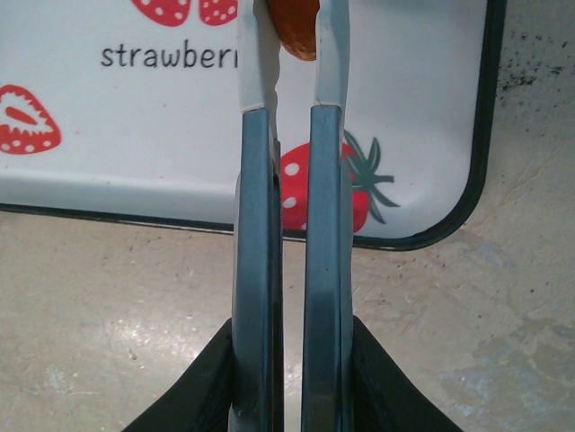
- Camera-to-spot at column 190, row 306 range, in inches?
= 9.1
- How far is the spot at column 547, row 380 to the spot at column 482, row 53, in inches?
= 7.3
- At what distance from the camera does the spot at column 547, row 380 appear, in inches?
= 7.8
- the spot at column 177, row 266 or the spot at column 482, row 53 nearer to camera
= spot at column 482, row 53
- Checking: how far is the spot at column 442, row 246 from my camera right now, in inches?
= 8.0
- Say whether the spot at column 559, row 402 is located less than 19 in from the camera that shot this.
= Yep
- Estimate the distance between the camera and the spot at column 0, row 181. (in inches)
= 9.5
